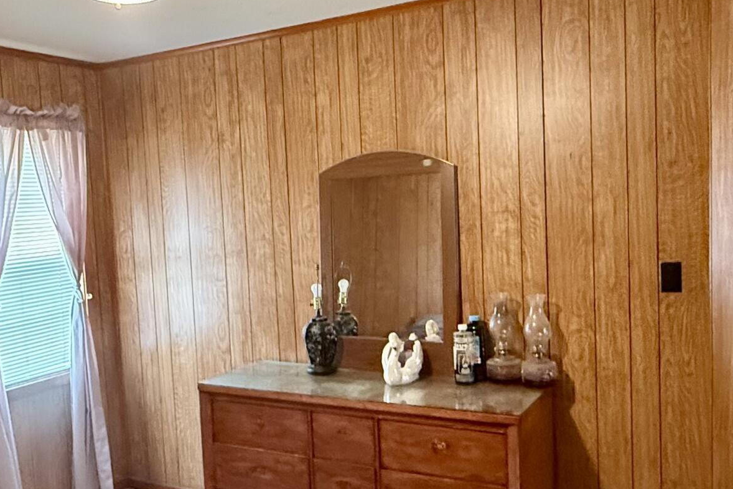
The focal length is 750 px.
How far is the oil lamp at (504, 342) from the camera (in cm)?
312.9
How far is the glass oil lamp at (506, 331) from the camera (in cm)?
312.9
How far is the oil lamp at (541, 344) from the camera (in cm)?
303.7
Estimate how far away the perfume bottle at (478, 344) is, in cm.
319.0
